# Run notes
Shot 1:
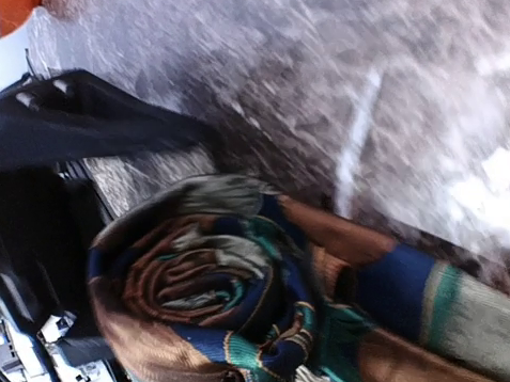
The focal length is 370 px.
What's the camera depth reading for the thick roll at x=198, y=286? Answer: 8.8 cm
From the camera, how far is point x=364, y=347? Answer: 7.8 cm
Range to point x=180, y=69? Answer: 13.1 cm
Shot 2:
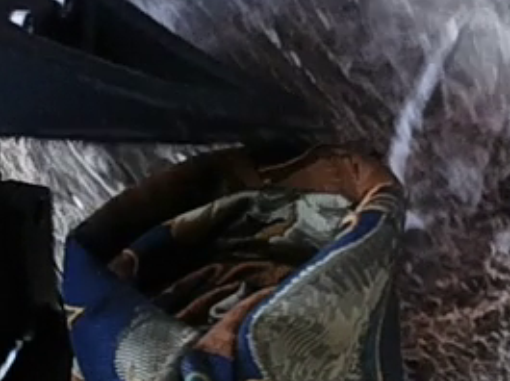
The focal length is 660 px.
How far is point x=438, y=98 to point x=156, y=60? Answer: 6.2 cm
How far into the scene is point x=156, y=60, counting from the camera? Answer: 14.5 cm
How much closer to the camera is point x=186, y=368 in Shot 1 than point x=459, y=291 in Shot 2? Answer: 6.1 cm
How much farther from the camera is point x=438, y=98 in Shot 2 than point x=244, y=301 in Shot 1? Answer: 5.0 cm
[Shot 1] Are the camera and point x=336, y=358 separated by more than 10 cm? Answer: nope
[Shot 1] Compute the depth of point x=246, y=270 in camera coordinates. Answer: 8.8 cm
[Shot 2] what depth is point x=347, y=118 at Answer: 15.1 cm
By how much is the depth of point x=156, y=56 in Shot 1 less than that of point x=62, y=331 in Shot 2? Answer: 6.1 cm
